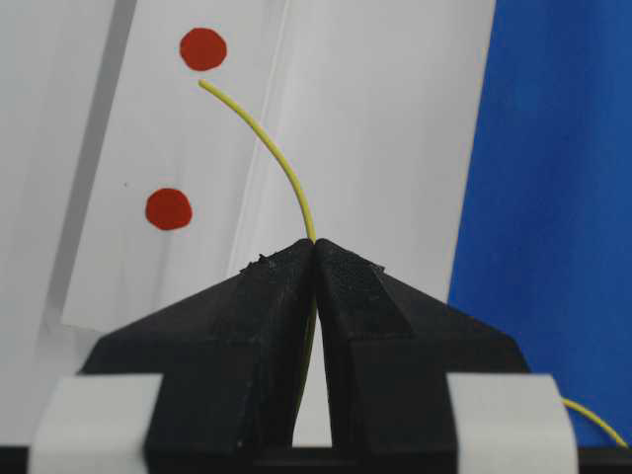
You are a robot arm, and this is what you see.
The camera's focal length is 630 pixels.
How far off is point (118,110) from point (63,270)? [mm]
65 mm.
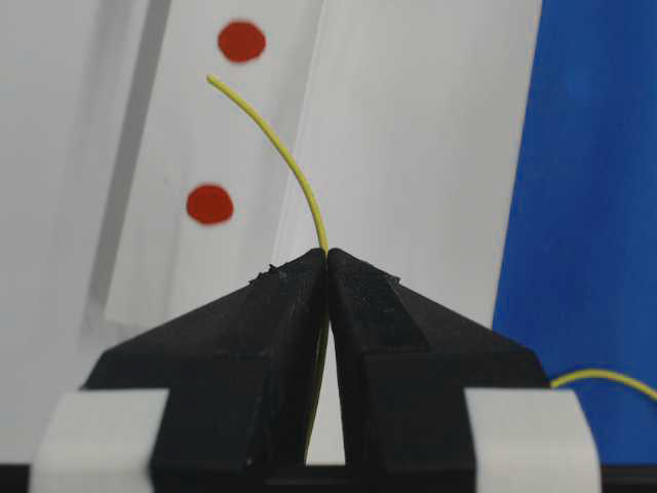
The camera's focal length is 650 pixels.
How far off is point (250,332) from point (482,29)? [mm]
212 mm.
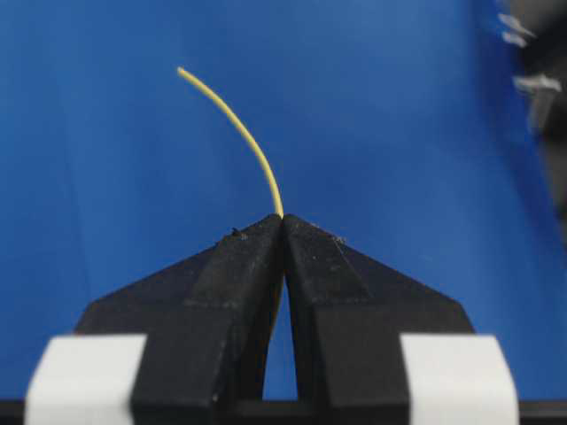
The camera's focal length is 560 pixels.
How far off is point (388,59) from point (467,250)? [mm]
105 mm.
